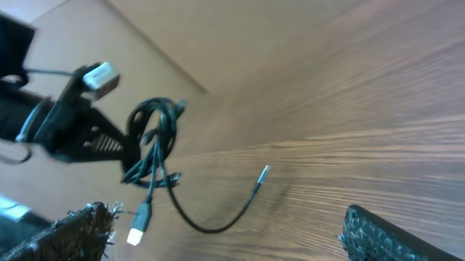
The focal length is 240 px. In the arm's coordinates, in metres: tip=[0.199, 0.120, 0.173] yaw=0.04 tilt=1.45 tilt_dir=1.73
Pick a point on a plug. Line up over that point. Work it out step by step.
Plug: pixel (141, 221)
Going straight down, the gripper lands: below the image
Offset right in the image ≈ -0.154 m
Offset up in the image ≈ 0.083 m
Image right, in the arm's axes = (cos(yaw), sin(yaw)) = (cos(0.04), sin(0.04)) = (0.999, 0.040)
Image up, in the arm's axes = (-sin(yaw), cos(yaw)) = (-0.040, 0.999)
Move = offset right · image right + offset up · image up = -0.154 · (0.999, 0.040) + 0.083 · (-0.040, 0.999) = (-0.157, 0.077) m
New position = tip + move = (0.199, 0.120) + (-0.157, 0.077) = (0.042, 0.197) m
Distance to move = √((-0.157)² + 0.077²) = 0.175 m
Lined up to begin with (within 0.02 m)? 0.175 ≥ 0.02, so no
